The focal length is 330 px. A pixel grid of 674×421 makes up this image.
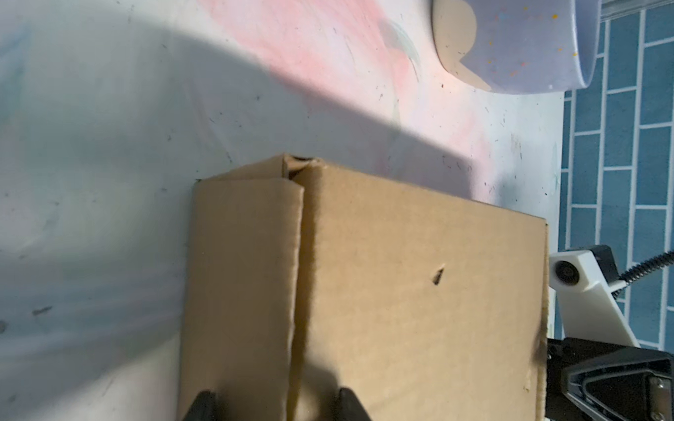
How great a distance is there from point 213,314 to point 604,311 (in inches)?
13.27

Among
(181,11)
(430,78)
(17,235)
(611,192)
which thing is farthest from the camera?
(611,192)

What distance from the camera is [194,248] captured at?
0.353ft

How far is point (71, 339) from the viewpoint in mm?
83

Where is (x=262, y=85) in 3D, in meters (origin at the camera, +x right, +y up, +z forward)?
(-0.031, 0.048, 0.132)

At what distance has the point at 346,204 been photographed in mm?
94

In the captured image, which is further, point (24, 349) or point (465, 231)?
point (465, 231)

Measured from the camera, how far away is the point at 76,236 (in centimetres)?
8.2

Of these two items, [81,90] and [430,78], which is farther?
[430,78]

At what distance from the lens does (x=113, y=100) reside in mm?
88

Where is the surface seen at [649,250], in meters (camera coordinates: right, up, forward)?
(0.522, -0.062, 0.686)

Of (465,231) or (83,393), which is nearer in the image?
(83,393)

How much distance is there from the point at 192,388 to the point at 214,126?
3.30 inches

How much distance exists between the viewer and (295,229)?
8.1 centimetres

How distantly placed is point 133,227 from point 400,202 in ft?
0.288

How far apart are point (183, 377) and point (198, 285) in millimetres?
31

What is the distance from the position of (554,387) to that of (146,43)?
1.222 feet

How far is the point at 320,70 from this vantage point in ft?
0.523

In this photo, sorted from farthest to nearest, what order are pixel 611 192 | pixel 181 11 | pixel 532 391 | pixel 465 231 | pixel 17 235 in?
pixel 611 192
pixel 532 391
pixel 465 231
pixel 181 11
pixel 17 235

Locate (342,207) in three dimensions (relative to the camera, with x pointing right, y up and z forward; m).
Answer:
(0.001, 0.001, 0.092)

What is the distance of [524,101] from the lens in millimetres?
450

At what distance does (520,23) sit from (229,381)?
0.740 ft

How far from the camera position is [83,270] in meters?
0.084
